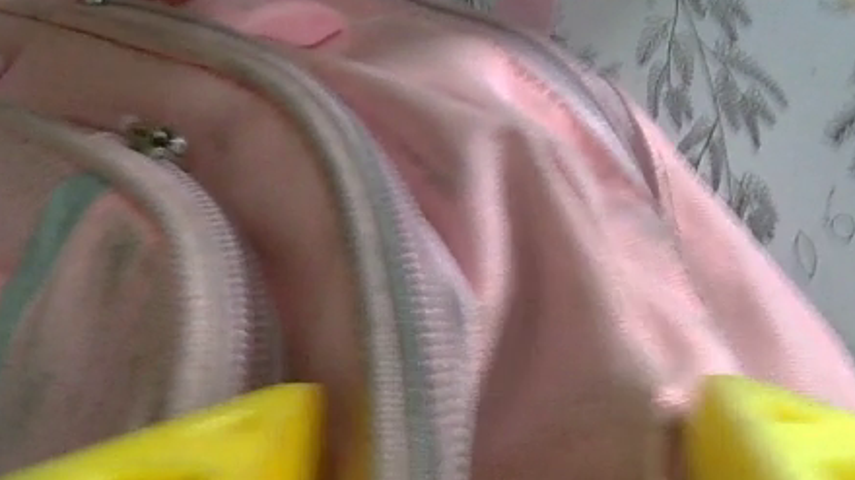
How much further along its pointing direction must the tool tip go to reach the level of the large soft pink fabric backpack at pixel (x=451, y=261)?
About 1.4cm
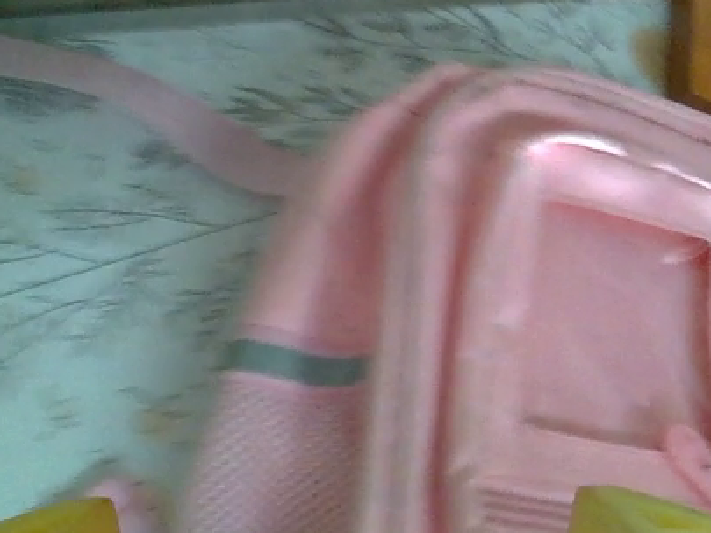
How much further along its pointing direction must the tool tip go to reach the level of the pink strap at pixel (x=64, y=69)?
About 19.4cm
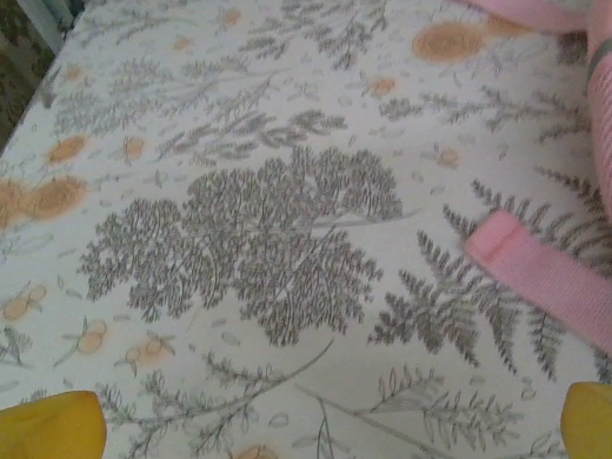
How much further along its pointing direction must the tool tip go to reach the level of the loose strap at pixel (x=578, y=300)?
About 7.5cm
